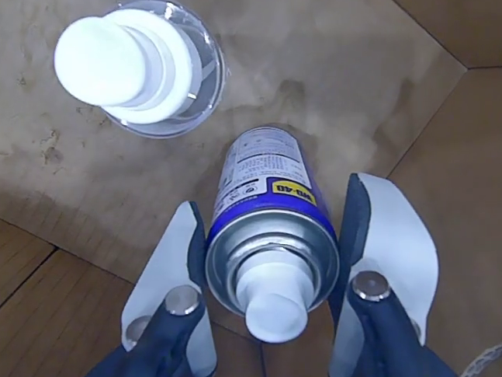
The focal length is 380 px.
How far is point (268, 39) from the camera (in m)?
0.206
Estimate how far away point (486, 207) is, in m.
0.158
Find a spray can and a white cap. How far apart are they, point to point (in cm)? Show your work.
Spray can: at (272, 257), depth ≈ 9.7 cm
White cap: at (276, 291), depth ≈ 8.8 cm
Offset in the image plane ≈ 0.6 cm
Depth offset = 9.7 − 8.8 = 0.9 cm
Total distance = √(offset in the image plane² + depth offset²) = √(0.6² + 0.9²) = 1.1 cm
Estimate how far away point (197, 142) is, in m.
0.218
